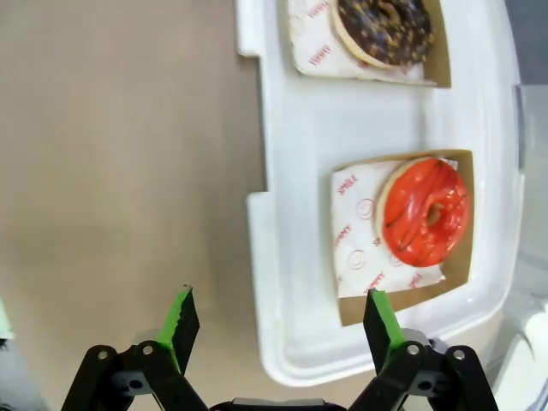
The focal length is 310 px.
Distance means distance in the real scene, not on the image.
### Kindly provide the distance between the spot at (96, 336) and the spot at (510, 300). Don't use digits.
Fifty-two centimetres.

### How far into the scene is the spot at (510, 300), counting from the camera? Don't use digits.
Thirty-four centimetres.

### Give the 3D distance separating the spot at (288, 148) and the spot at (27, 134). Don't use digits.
Twenty-two centimetres.

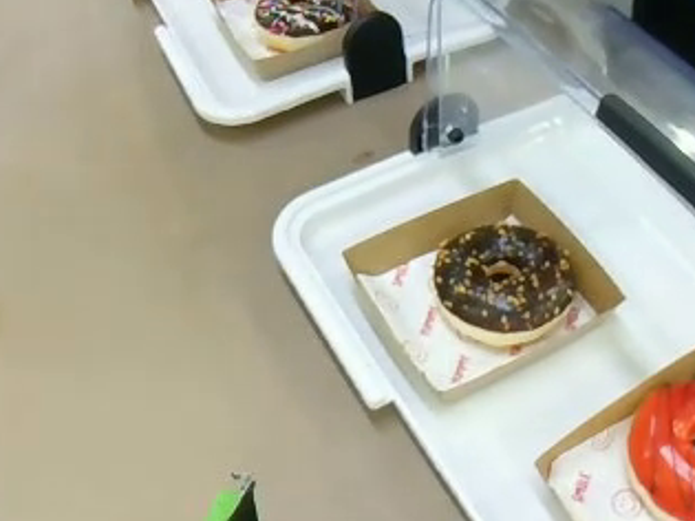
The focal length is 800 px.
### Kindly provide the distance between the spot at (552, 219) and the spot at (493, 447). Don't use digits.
Sixteen centimetres.

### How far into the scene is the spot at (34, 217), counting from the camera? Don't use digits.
Sixty-four centimetres.

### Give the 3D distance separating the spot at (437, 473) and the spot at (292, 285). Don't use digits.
Seventeen centimetres.

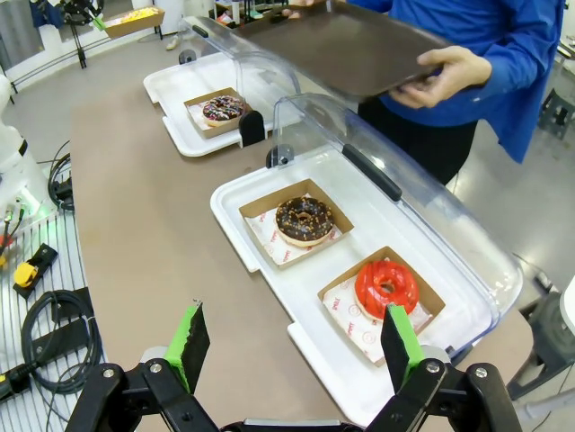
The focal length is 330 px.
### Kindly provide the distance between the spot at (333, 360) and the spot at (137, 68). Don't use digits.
Three hundred thirty-four centimetres.

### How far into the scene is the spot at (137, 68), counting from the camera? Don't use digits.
Two hundred seventy-nine centimetres.

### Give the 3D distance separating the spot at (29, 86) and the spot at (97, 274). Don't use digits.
Four hundred eleven centimetres.

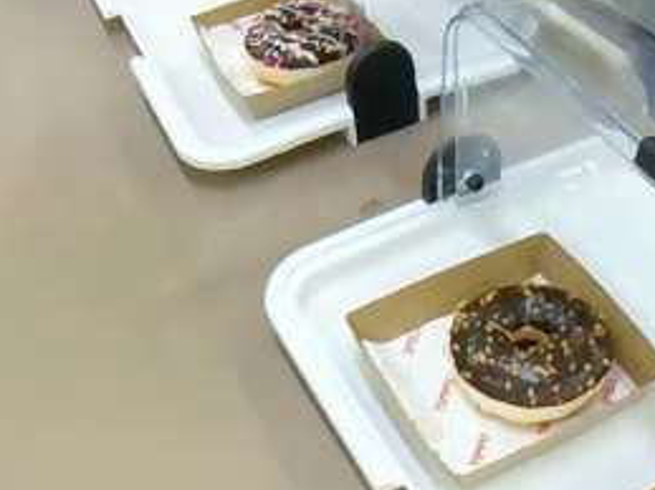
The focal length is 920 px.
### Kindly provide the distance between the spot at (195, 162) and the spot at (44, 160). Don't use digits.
Fifteen centimetres.

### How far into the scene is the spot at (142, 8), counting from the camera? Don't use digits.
Eighty-seven centimetres.

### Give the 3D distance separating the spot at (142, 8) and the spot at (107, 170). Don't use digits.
Twenty-three centimetres.

